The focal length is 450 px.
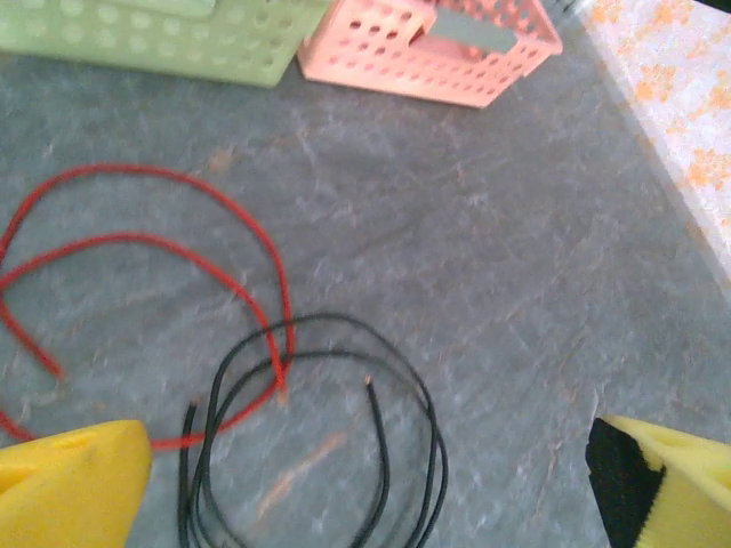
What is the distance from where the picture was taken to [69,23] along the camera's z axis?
0.215 m

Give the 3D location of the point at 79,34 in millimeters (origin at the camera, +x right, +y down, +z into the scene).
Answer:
(-141, -121, 223)

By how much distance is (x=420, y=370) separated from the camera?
269 millimetres

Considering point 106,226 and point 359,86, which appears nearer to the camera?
point 106,226

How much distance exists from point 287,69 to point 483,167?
0.180m

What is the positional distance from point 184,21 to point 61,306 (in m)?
0.155

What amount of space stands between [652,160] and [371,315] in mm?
522

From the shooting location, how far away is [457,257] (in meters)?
0.324

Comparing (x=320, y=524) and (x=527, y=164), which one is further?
(x=527, y=164)

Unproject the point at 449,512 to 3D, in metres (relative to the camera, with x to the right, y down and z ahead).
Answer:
(0.048, 0.128, 0.240)

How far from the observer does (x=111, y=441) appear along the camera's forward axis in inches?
3.27

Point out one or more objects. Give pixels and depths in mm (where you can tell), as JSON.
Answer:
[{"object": "counter", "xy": [514, 285], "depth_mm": 342}, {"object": "red cable", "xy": [137, 171]}, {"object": "black cable", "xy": [331, 319]}]

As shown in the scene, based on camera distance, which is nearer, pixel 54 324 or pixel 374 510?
pixel 54 324

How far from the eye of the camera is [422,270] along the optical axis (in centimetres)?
30.2

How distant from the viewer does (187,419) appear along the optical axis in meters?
0.195

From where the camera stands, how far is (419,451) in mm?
246

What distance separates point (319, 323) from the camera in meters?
0.248

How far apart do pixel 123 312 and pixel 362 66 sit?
0.760 feet
